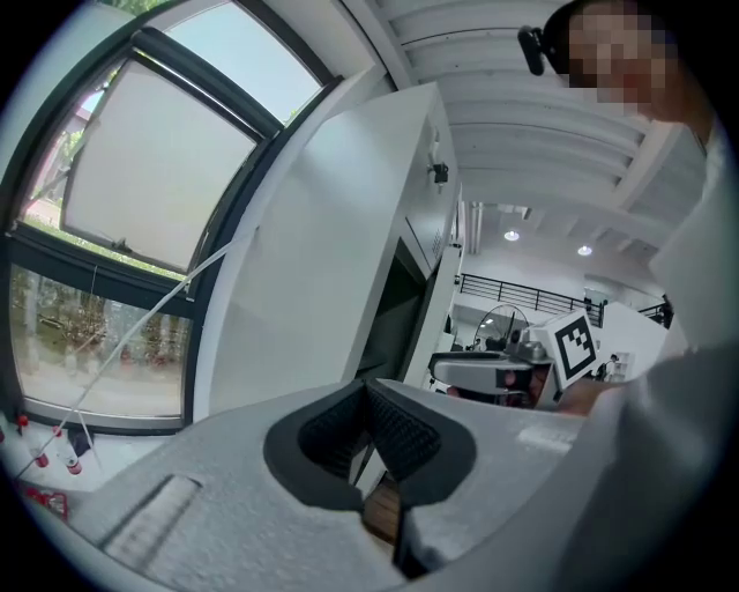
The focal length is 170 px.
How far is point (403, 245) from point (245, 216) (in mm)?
640

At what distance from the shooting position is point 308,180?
0.354m

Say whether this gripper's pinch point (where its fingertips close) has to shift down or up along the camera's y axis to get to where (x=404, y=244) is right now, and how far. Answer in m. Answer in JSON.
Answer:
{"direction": "up", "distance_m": 0.129}

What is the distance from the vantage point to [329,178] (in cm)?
30.9

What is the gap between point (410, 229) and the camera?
0.854ft

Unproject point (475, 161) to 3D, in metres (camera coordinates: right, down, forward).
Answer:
(1.059, -1.307, 1.307)

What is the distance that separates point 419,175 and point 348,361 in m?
0.301

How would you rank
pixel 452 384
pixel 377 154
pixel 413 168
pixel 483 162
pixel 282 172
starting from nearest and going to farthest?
pixel 452 384
pixel 413 168
pixel 377 154
pixel 282 172
pixel 483 162

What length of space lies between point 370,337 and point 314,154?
54.9cm

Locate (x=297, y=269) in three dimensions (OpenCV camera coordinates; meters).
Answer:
(-0.116, -0.040, 0.276)

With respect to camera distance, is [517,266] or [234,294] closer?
[234,294]

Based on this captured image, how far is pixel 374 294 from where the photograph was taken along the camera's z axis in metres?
0.207

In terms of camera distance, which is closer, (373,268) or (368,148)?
(373,268)

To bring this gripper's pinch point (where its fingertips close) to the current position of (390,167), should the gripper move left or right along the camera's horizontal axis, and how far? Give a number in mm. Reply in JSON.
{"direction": "right", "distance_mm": 28}

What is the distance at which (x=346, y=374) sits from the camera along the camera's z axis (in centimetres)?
19.3

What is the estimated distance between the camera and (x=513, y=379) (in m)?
0.138

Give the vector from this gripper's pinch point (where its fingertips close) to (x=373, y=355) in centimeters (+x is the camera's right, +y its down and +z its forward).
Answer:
(0.9, 11.6, 35.3)

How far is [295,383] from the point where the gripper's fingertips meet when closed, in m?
0.171

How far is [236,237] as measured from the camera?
1.821ft

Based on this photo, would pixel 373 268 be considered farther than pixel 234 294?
No

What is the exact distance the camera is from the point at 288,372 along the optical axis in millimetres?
232

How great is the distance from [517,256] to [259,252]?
6.913 meters

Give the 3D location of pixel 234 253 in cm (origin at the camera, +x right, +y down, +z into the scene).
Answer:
(-44.1, -13.4, 49.3)

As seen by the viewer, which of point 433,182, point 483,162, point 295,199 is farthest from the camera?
point 483,162

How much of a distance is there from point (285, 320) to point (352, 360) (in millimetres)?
133

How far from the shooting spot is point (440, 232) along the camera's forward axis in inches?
16.81

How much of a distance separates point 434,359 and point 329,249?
20.2 centimetres
